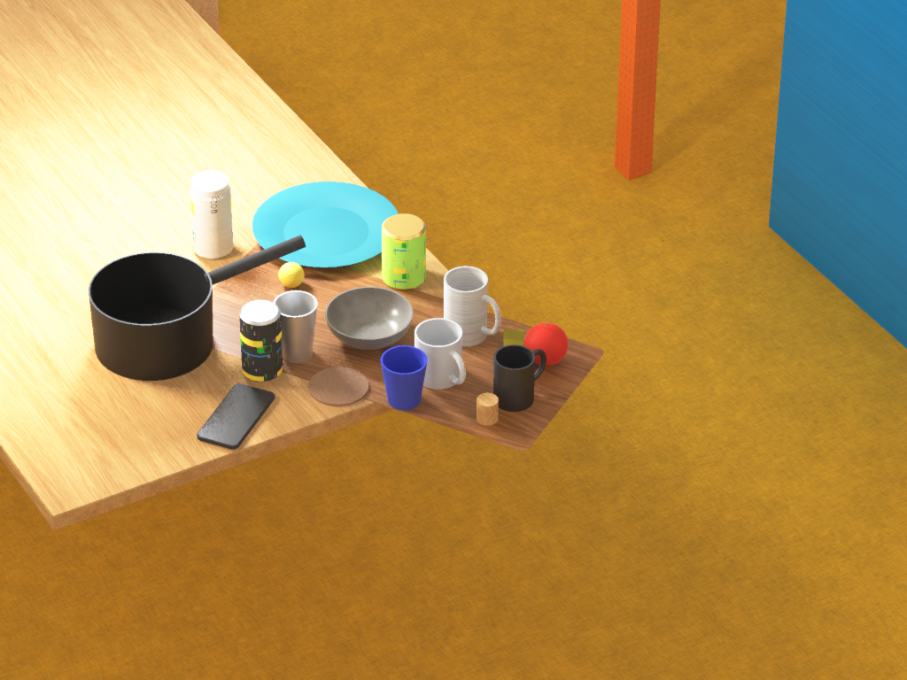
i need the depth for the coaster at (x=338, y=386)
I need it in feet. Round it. I'd say 17 ft.
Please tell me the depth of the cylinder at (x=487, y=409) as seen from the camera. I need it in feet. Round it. 16 ft or so.
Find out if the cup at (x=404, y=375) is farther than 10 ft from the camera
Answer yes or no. Yes.
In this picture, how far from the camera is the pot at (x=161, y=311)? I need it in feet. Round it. Roughly 17 ft from the viewpoint.
